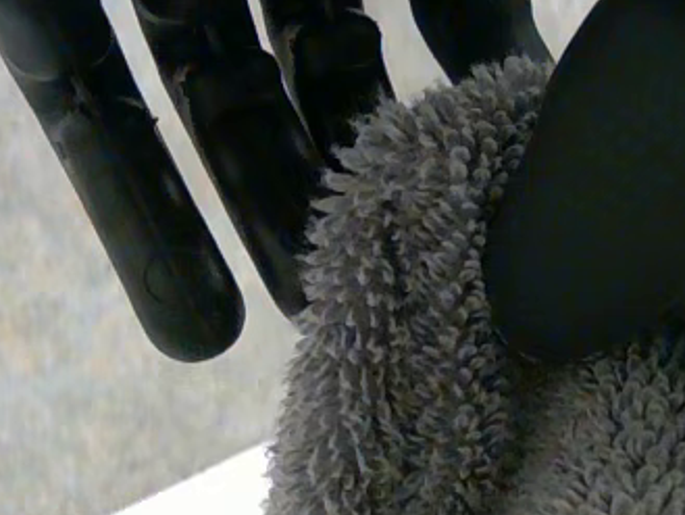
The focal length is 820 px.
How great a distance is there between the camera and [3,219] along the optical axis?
617 millimetres

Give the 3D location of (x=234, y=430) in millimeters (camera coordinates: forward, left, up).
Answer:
(685, 89, -145)

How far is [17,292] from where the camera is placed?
2.050ft

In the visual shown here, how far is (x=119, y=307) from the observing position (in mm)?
648

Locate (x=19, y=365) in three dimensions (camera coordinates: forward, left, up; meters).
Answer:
(0.630, 0.239, -0.082)

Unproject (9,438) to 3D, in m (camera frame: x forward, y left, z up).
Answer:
(0.632, 0.250, -0.138)

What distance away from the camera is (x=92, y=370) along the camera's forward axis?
64.6 cm

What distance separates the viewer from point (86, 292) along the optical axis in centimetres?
64.0

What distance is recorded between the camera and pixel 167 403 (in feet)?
2.19

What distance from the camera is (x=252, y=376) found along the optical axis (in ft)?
2.25

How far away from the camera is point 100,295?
643mm

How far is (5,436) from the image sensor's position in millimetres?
631
